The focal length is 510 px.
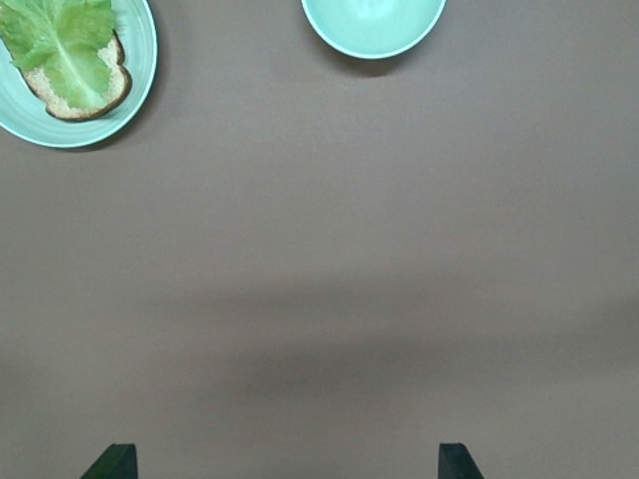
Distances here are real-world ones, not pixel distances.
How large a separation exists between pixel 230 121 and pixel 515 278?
34.8 centimetres

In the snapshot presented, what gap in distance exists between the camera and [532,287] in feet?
1.827

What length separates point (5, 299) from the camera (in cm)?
56.7

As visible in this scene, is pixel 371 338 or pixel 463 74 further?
pixel 371 338

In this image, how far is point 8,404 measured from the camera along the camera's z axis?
0.584 m

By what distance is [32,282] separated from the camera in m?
0.564

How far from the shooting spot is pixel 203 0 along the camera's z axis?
523mm

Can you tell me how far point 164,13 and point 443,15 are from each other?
281 mm

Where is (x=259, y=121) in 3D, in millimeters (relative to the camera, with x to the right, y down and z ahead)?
(-62, -122, 538)

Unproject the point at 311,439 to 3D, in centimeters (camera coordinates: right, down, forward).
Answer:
(-0.9, 23.2, 58.4)

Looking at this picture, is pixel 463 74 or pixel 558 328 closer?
pixel 463 74

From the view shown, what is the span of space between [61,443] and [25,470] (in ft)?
0.191

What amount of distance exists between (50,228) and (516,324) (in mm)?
521

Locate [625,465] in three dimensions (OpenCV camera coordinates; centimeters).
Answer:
(35.9, 26.4, 58.3)

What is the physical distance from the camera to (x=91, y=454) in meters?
0.590

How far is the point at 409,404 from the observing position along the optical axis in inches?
22.69

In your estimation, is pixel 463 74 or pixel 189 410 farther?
pixel 189 410

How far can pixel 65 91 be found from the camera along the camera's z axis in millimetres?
503

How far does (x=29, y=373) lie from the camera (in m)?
0.578

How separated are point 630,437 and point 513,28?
0.475 m

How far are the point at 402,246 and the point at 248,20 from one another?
0.923 feet
